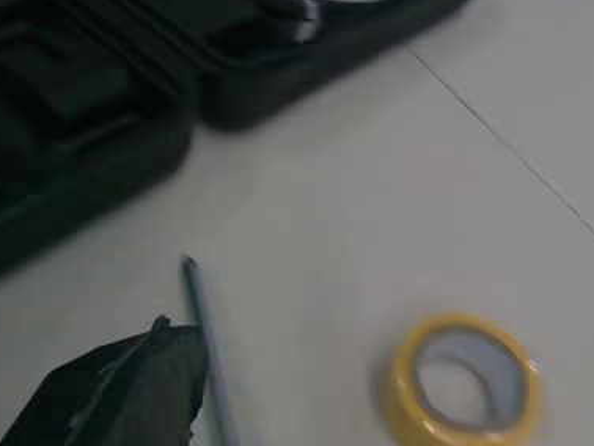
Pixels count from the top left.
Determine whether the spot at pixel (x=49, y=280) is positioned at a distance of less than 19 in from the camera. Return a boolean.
True
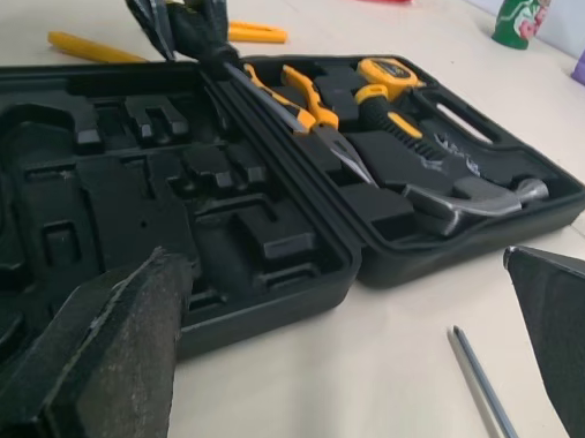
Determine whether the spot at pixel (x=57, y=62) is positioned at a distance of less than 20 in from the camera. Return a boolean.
True
